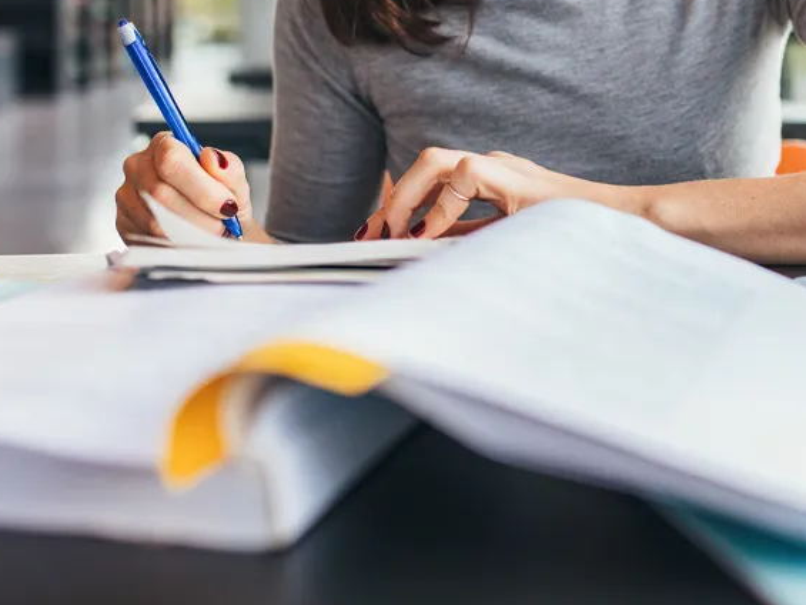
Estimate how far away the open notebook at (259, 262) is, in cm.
55.4
